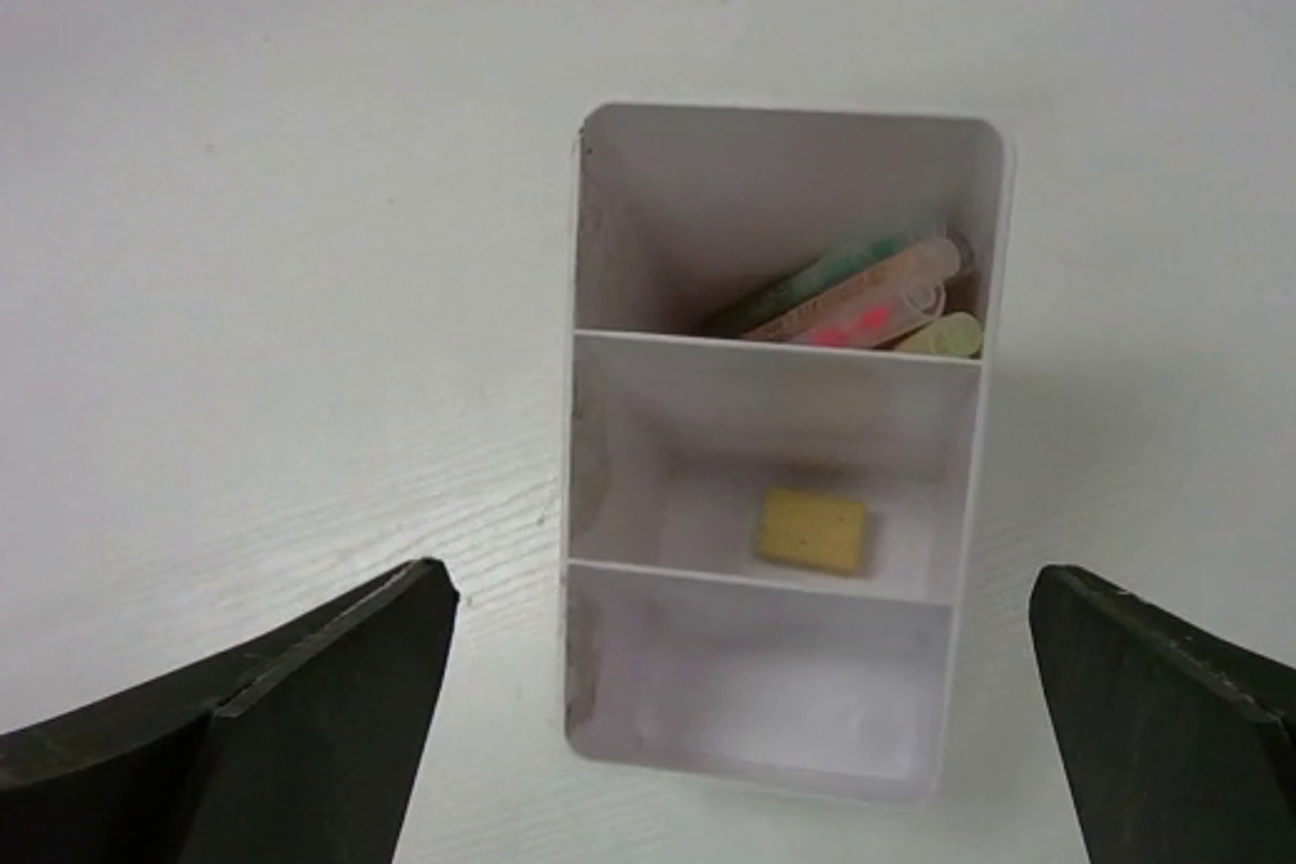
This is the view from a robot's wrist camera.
Query: Would you say the yellowish eraser at [807, 528] is wider than 4.3 cm? Yes or no?
Result: No.
Query: In image coordinates, must the yellowish eraser at [807, 528] move up or down to reach the white three-compartment box at [720, 662]?
Result: Down.
